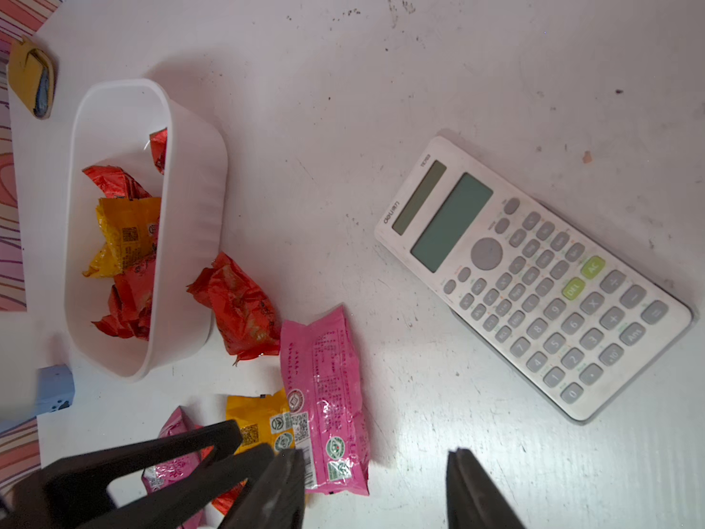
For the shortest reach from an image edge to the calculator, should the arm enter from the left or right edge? Right.
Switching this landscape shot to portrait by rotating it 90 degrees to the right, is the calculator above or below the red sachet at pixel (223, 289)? Below.
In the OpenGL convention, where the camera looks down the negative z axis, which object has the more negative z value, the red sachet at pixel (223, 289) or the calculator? The red sachet.
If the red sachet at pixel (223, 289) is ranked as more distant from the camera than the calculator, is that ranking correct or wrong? Correct.
